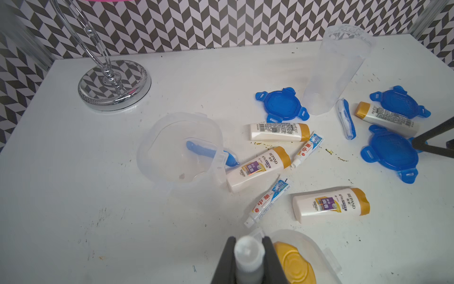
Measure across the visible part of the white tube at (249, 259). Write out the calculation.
Physical size ≈ 1.2 cm
Edges: (235, 259), (263, 259)
Apparent size = 263 − 235 = 28 px
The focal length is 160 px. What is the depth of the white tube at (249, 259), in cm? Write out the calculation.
Depth = focal length × physical size ÷ apparent size = 160 × 1.2 ÷ 28 = 6.9 cm
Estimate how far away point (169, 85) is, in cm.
40.5
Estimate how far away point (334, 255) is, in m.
0.239
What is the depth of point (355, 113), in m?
0.380
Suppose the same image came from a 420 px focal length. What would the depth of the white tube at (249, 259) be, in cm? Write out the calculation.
Depth = focal length × physical size ÷ apparent size = 420 × 1.2 ÷ 28 = 18.0 cm
